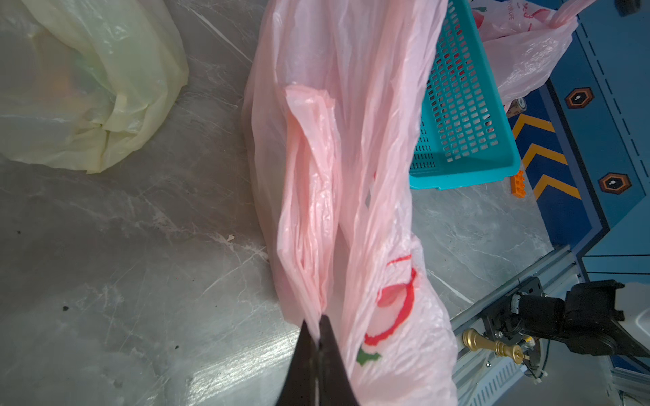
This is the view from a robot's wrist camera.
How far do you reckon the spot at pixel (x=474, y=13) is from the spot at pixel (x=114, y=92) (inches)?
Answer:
21.7 in
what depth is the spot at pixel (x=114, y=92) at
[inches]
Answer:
7.4 in
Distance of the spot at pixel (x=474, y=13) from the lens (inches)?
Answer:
16.1 in
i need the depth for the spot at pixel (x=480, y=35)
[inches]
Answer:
15.4 in
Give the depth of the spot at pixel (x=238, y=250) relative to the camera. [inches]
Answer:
9.9 in
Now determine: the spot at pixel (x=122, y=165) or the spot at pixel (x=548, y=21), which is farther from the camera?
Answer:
The spot at pixel (x=548, y=21)
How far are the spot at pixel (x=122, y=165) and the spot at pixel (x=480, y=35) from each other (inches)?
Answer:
21.7 in
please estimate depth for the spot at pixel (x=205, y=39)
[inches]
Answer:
11.3 in
